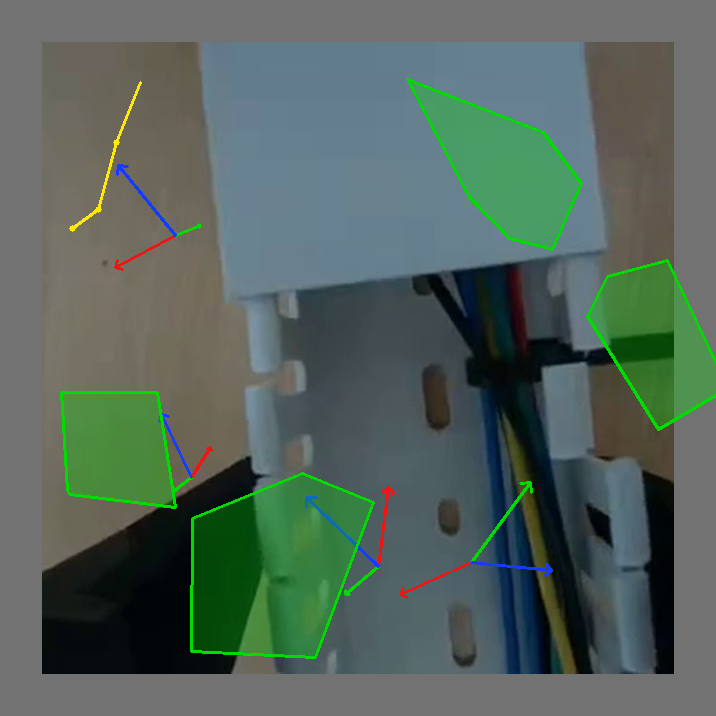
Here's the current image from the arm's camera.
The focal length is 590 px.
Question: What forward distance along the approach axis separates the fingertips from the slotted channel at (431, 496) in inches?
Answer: Ignoring sideways offset, the slotted channel at (431, 496) is ahead of the fingertips along the gripper's pointing direction by 0.4 in.

